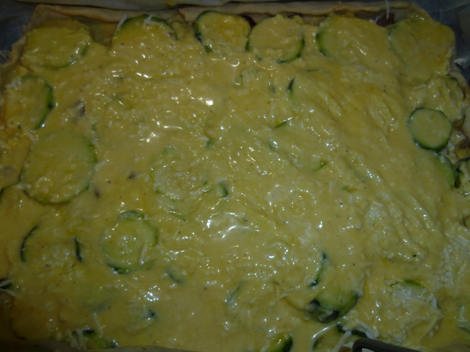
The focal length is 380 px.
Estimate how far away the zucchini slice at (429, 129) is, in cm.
31.5
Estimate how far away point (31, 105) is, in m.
0.317
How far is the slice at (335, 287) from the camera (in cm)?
28.3
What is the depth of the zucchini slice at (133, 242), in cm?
29.0
